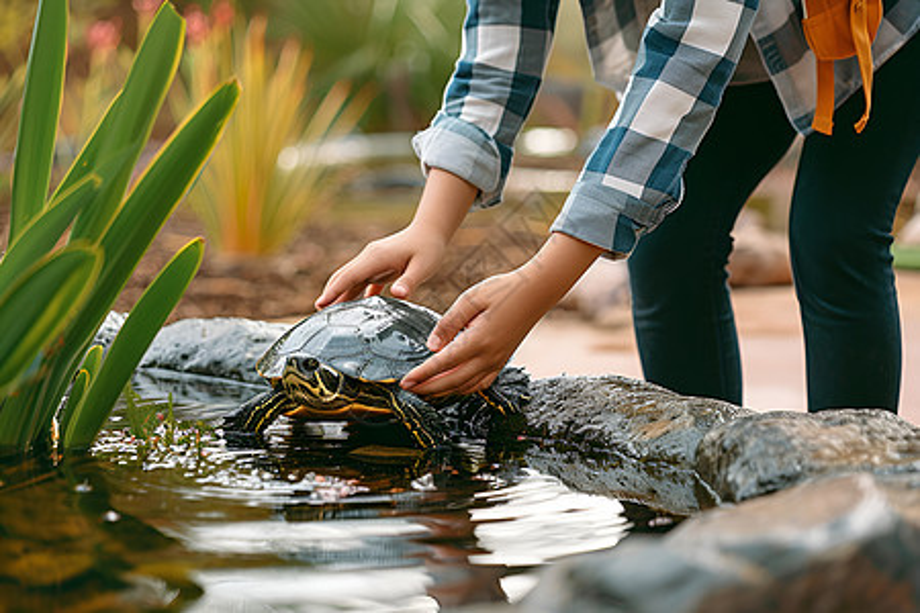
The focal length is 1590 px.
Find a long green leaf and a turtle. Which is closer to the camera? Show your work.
Long green leaf: at (135, 242), depth ≈ 184.6 cm
Turtle: at (371, 374), depth ≈ 212.3 cm
Comparison: 184.6 < 212.3
Answer: long green leaf
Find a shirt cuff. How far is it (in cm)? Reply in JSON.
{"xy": [608, 219], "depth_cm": 191.5}
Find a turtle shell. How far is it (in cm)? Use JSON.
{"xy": [358, 340], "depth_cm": 216.1}
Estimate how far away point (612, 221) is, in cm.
191.6
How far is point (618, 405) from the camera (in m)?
2.12
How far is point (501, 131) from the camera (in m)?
2.23
